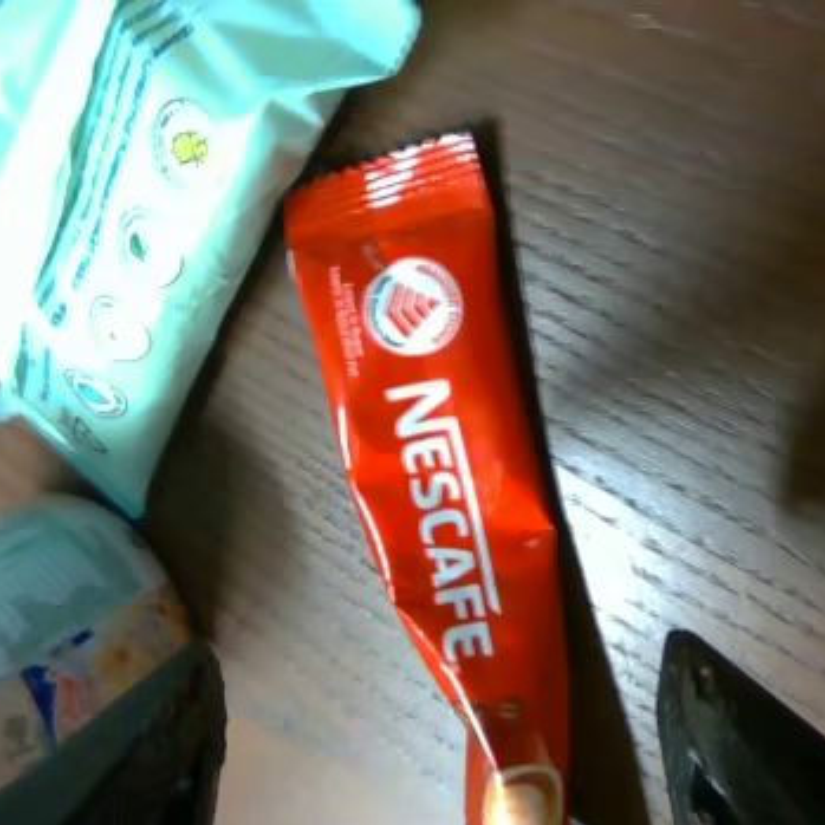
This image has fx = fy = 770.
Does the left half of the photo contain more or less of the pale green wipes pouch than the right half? more
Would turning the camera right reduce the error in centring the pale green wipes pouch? no
